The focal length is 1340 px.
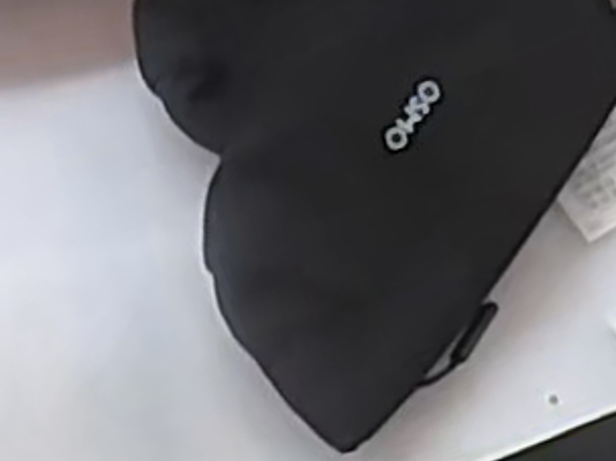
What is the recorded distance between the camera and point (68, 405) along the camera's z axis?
454 millimetres

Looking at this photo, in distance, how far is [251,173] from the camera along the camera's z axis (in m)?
0.430

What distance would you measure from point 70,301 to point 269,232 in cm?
8.2

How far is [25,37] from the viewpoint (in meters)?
0.511

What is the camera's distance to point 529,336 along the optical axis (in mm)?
444

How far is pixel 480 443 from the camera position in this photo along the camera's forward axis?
43.3cm

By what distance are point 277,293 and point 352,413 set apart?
0.045 meters

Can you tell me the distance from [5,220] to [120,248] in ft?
0.144

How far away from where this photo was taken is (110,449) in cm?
44.6

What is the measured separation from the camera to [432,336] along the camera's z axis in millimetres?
436

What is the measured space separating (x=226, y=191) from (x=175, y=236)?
1.73 inches

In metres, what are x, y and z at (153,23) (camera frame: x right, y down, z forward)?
(-0.054, -0.074, 0.479)

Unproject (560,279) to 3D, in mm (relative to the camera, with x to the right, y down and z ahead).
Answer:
(86, 17, 452)

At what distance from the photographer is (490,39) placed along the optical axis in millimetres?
445

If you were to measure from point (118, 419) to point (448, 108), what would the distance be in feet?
0.485

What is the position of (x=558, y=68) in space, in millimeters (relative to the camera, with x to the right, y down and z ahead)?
(86, -56, 453)

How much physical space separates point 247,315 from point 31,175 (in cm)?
10.9

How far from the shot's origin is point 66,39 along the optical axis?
50.8 centimetres
